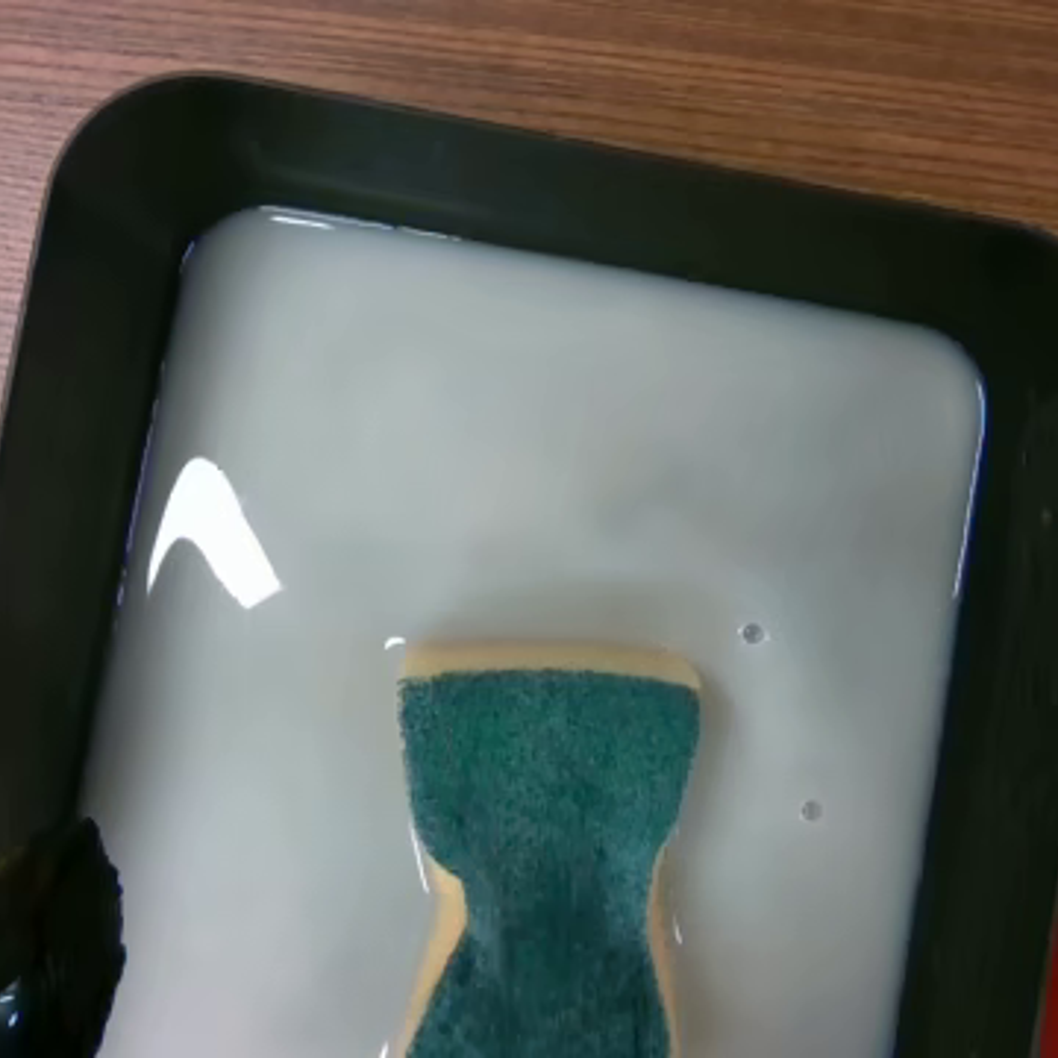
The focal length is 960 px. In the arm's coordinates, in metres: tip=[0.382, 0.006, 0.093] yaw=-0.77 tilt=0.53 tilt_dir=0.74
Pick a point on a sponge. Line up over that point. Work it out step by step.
Sponge: pixel (551, 730)
Spot straight below the gripper: (576, 751)
Offset right in the image ≈ -0.005 m
Offset up in the image ≈ 0.004 m
Image right, in the arm's axes = (cos(yaw), sin(yaw)) = (cos(-0.77), sin(-0.77)) = (0.718, -0.696)
Image up, in the arm's axes = (-sin(yaw), cos(yaw)) = (0.696, 0.718)
Move = offset right × image right + offset up × image up = -0.005 × (0.718, -0.696) + 0.004 × (0.696, 0.718) = (-0.001, 0.006) m
Target = tip + move = (0.382, 0.006) + (-0.001, 0.006) = (0.381, 0.012) m
Distance to move = √((-0.001)² + 0.006²) = 0.006 m
Lined up before moving (within 0.02 m)? 0.006 < 0.02, so yes
